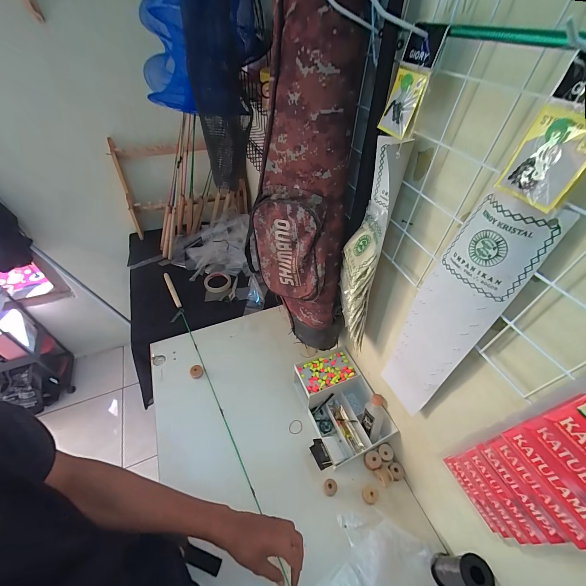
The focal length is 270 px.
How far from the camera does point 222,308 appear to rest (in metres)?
0.898

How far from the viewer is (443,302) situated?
1.100 feet

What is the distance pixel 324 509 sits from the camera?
554 millimetres

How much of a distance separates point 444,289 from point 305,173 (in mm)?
267

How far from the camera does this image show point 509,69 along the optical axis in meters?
0.257

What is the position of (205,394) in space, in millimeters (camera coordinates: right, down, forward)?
(-235, 271, 717)

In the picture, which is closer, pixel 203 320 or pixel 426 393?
pixel 426 393

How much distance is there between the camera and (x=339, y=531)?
529mm

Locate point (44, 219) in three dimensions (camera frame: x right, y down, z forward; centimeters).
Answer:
(-98.2, -29.1, 106.1)

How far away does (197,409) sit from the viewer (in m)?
0.696

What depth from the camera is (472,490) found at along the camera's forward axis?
38.8cm

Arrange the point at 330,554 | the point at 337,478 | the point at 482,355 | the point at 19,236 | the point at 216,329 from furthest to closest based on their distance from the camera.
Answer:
the point at 19,236 → the point at 216,329 → the point at 337,478 → the point at 330,554 → the point at 482,355

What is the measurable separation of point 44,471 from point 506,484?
50.4cm

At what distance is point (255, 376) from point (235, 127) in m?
0.666

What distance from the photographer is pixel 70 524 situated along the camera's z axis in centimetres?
28.4

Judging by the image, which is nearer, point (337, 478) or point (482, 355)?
point (482, 355)

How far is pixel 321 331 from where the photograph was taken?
2.067 feet

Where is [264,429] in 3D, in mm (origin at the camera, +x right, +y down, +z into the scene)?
(-70, 337, 662)

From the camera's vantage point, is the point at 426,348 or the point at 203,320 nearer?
the point at 426,348

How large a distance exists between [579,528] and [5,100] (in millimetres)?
1574

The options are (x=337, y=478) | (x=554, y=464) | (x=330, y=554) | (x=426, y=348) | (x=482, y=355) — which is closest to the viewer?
(x=554, y=464)

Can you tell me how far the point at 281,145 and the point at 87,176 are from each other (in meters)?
0.933

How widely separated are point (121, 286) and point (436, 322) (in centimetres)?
126.9
